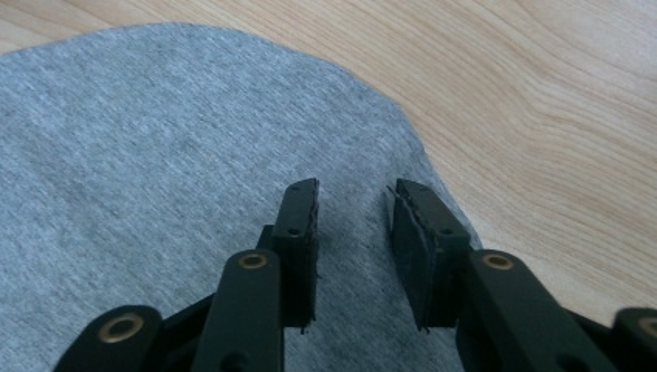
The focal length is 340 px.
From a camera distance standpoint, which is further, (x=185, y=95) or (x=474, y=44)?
(x=474, y=44)

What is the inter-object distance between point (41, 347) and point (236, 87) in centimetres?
8.9

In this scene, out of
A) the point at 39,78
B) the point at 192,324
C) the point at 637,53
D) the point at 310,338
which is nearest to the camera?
the point at 192,324

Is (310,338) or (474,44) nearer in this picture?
(310,338)

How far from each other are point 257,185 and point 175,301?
0.038 metres

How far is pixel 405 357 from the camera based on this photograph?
0.088m

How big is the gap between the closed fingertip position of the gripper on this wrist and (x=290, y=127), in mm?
35

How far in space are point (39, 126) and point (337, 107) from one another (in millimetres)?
92

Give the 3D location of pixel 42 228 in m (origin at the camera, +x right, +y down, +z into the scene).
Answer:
(-0.080, 0.012, 0.094)

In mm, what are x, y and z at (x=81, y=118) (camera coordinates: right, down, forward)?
(-77, -21, 104)

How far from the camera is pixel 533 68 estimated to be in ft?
0.425

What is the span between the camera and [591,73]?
0.424ft

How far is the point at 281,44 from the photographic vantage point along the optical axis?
13.2 centimetres

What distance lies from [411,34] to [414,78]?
0.019 metres

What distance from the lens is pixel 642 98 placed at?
0.127 meters

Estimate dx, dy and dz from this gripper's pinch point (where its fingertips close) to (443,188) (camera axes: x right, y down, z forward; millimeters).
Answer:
(32, -6, 7)

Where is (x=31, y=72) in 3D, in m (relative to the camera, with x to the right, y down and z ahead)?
(-0.098, -0.038, 0.111)

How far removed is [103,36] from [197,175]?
7.9 centimetres

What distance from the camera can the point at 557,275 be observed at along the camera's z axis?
0.369 ft

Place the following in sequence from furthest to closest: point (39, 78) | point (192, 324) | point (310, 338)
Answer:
point (39, 78), point (310, 338), point (192, 324)

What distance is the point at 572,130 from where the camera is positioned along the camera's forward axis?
0.124 meters

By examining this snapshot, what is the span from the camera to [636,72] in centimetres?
12.9

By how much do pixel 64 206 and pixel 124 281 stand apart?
0.094 feet

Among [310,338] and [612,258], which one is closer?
[310,338]

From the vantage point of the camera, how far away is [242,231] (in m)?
0.094

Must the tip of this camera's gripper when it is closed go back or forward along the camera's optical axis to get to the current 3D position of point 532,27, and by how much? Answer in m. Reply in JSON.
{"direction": "forward", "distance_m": 0.021}

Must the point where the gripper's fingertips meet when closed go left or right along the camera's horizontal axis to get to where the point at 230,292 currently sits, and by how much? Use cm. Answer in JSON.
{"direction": "left", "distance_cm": 2.6}
